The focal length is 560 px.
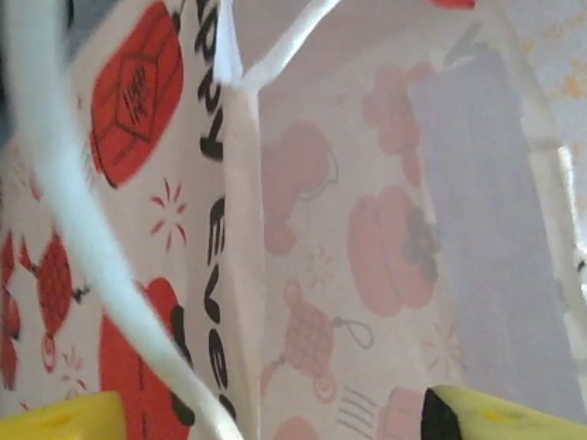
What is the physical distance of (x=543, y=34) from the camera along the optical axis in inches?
26.61

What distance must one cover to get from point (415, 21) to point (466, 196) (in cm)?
7.2

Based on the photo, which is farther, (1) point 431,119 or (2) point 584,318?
(1) point 431,119

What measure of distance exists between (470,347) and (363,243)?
66 millimetres

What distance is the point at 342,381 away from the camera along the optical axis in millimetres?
262

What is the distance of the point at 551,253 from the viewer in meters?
0.196

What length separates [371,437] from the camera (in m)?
0.251

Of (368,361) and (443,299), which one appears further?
(368,361)

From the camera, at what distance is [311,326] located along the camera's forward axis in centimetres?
27.5

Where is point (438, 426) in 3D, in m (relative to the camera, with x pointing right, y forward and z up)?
(0.022, 0.087, -0.032)

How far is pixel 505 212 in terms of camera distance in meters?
0.210

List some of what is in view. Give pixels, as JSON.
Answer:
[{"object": "white cord handle", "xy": [52, 126]}, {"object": "paper bag", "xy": [143, 140]}]

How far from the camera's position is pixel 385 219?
0.249m

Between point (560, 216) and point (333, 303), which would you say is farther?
point (333, 303)

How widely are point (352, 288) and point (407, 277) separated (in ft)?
0.096

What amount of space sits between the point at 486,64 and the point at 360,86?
0.186 ft

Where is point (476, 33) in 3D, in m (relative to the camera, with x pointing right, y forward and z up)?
(0.070, 0.214, 0.071)

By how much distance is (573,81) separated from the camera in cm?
67.7
